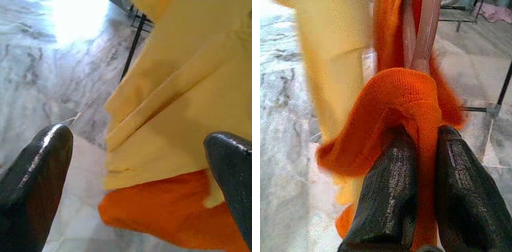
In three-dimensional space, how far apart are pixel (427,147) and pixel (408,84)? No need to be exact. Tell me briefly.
The straight-line distance between pixel (427,147) and pixel (408,84) is 0.02 m.
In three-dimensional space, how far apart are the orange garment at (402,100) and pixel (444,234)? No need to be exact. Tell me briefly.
The straight-line distance between the orange garment at (402,100) and pixel (444,234) is 0.04 m.
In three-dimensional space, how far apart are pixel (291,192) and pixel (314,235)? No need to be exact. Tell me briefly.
The straight-line distance between pixel (291,192) and pixel (314,235) is 0.17 m.
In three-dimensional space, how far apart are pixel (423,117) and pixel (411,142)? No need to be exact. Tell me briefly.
The straight-line distance between pixel (423,117) and pixel (411,142) is 0.01 m.
